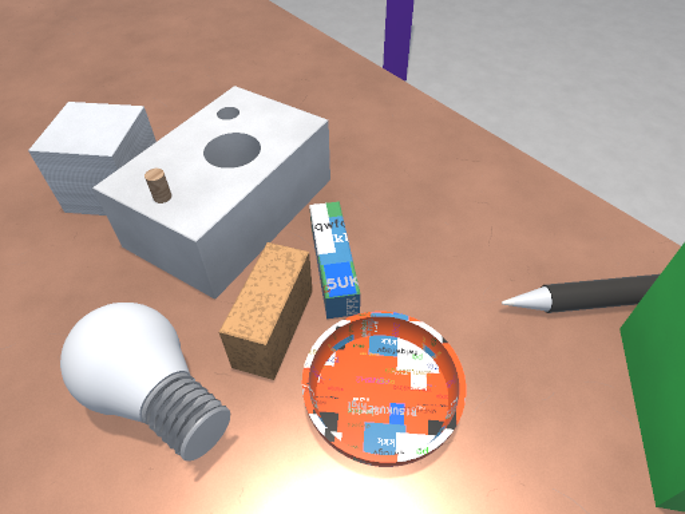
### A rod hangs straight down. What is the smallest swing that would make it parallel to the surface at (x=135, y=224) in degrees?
0 degrees

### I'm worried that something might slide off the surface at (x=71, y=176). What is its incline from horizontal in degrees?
90 degrees

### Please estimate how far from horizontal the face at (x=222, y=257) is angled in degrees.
90 degrees

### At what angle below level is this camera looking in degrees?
50 degrees

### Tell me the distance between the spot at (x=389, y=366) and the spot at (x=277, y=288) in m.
0.07 m

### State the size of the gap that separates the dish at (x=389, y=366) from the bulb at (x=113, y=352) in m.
0.03 m

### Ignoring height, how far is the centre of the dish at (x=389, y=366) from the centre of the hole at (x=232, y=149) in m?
0.15 m

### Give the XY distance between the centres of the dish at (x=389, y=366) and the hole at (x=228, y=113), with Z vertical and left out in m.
0.18 m

